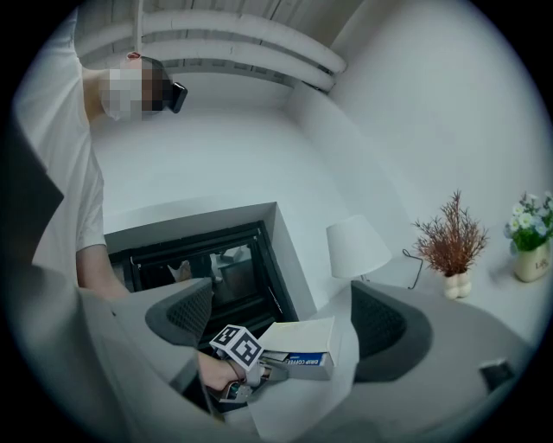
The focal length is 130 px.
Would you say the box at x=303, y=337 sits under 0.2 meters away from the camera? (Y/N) N
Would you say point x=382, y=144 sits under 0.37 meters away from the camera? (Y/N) N
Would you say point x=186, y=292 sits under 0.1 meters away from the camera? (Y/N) Y
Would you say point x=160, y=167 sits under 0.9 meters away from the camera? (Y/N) Y
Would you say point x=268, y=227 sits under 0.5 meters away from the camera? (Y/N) N
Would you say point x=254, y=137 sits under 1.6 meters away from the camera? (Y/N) Y
